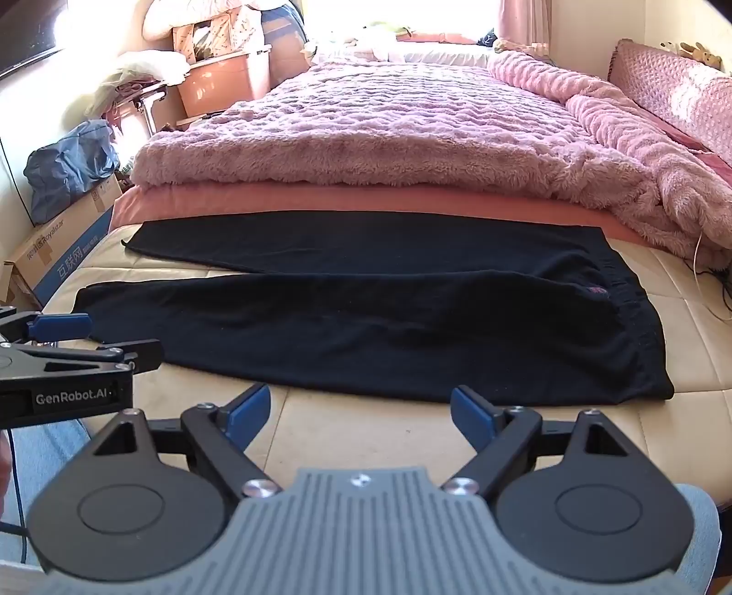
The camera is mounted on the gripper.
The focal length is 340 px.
Q: Please estimate how far pixel <633, 167> lies from pixel <522, 305>.
(A) 44.6cm
(B) 20.7cm
A: A
Q: Where along the depth axis is pixel <633, 167>, counting from the camera?
(A) 45.9cm
(B) 97.6cm
A: A
Q: Estimate depth: pixel <596, 375>.
(A) 97.0cm
(B) 54.1cm
(C) 30.2cm
(D) 174.1cm
A: C
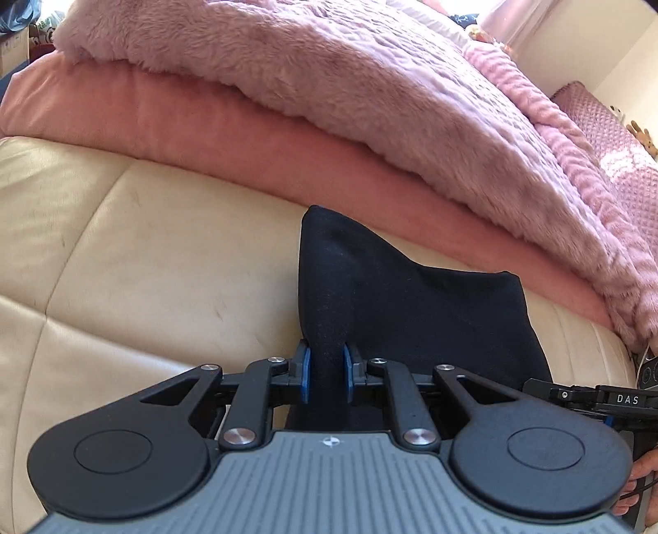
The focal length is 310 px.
Q: Please estimate how far pixel <349, 120> lies from pixel <456, 247>.
(A) 18.2cm
(B) 29.1cm
A: A
Q: Where along the depth axis is pixel <290, 330>, counting from the camera?
(A) 39.5cm
(B) 20.4cm
A: B
Q: Estimate depth: pixel <439, 469>.
(A) 10.5cm
(B) 22.4cm
(C) 4.9cm
(D) 2.3cm
A: C
